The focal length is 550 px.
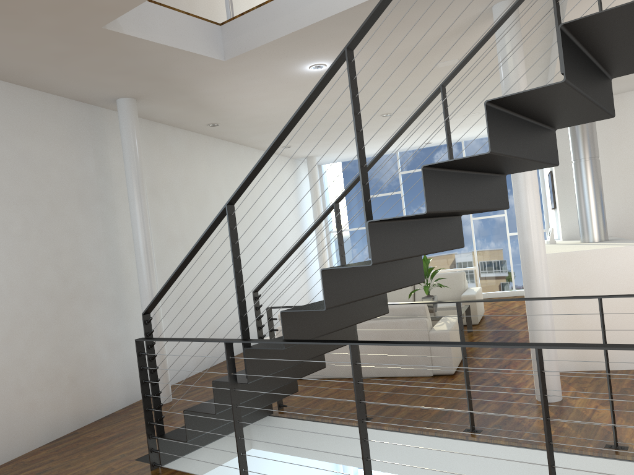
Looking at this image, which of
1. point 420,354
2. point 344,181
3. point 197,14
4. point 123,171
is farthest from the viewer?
point 344,181

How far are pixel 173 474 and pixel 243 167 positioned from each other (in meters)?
4.36

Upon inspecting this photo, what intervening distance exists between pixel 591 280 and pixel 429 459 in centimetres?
177

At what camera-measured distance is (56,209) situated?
3901 mm

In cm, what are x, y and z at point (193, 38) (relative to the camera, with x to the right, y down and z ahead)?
(-79, -137, 350)

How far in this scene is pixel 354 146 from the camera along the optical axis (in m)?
7.70

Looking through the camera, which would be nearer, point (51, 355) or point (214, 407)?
point (214, 407)

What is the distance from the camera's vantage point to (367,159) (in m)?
8.87

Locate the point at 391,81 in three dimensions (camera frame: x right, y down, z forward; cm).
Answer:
(63, -145, 466)

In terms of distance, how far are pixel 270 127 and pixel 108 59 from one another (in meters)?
2.58

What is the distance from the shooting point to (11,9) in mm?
2664

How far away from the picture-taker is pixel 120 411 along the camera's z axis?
421cm

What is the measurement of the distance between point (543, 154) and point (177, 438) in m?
2.27

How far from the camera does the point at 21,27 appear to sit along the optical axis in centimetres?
287

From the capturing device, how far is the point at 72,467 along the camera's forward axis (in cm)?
312

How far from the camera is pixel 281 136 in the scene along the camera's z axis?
2316mm

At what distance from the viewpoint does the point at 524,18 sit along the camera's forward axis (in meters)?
3.58

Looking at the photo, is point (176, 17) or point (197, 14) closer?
point (176, 17)

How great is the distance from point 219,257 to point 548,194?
446cm

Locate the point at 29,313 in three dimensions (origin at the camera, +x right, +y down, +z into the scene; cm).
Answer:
(-189, 40, 360)

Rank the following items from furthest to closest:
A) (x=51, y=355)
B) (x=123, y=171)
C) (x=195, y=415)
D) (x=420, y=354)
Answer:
(x=123, y=171), (x=420, y=354), (x=51, y=355), (x=195, y=415)

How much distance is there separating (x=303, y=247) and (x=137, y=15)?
517 cm

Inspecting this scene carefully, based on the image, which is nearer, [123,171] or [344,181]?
[123,171]
